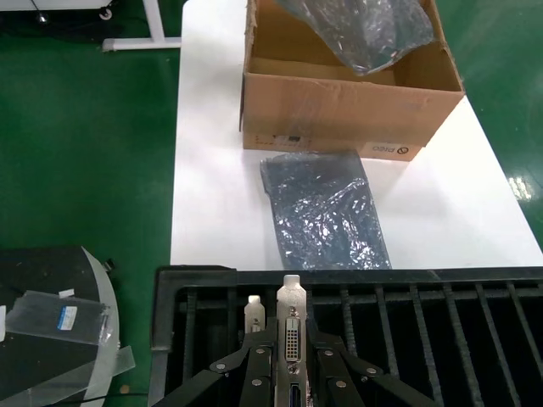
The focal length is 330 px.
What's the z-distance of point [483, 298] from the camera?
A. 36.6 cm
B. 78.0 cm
A
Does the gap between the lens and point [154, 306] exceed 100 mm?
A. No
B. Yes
B
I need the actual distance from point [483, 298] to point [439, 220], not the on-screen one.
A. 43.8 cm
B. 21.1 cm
B
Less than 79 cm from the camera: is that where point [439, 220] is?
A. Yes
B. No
A
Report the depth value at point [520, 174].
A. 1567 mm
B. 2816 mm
A
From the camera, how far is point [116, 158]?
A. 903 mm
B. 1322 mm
B
